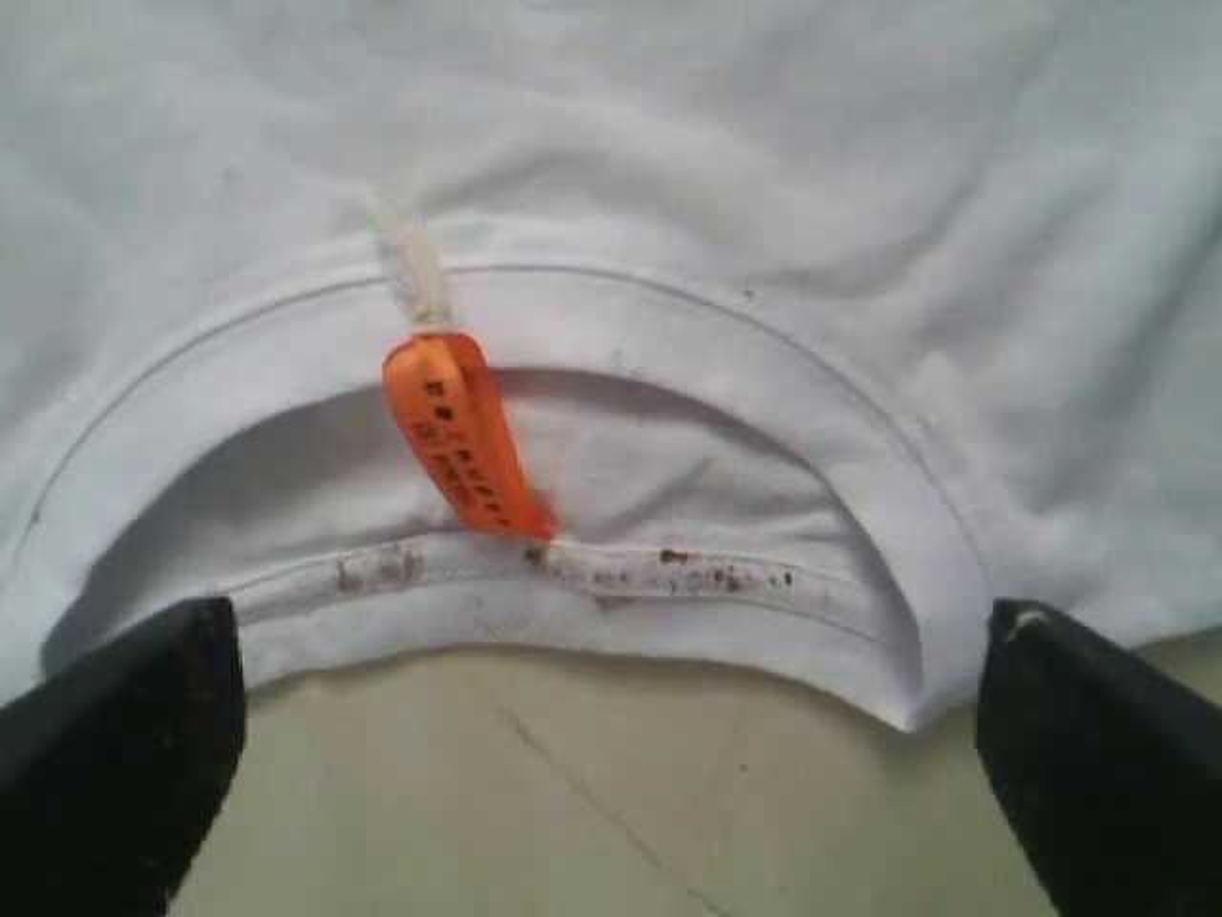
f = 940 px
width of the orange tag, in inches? The real width of the orange tag is roughly 0.6 inches.
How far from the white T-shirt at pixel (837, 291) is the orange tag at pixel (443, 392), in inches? The actual distance between the orange tag at pixel (443, 392) and the white T-shirt at pixel (837, 291) is close to 2.9 inches.
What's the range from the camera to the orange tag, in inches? The depth at the orange tag is 6.0 inches.
